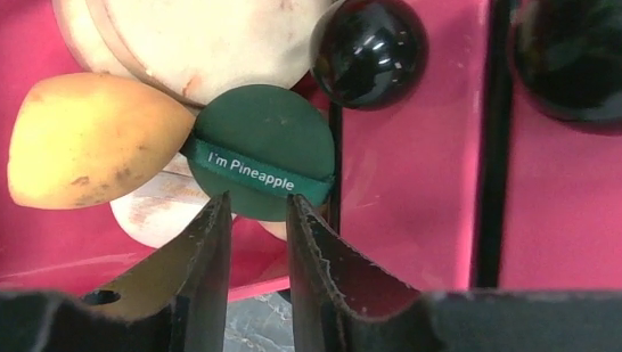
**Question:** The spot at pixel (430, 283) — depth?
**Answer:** 5.4 inches

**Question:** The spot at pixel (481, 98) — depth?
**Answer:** 4.7 inches

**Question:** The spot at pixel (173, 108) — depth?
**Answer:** 5.6 inches

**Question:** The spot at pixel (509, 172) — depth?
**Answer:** 4.6 inches

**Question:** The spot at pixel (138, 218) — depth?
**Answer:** 6.7 inches

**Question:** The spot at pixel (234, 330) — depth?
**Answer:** 9.2 inches

